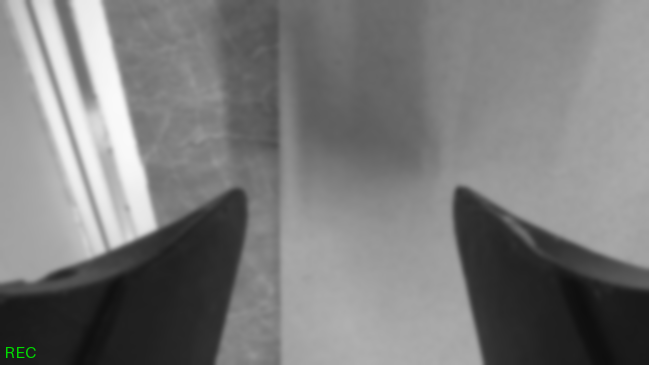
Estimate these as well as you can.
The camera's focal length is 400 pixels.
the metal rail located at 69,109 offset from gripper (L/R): 0.142 m to the left.
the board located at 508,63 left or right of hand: Right.
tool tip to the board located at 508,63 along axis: 0.037 m.
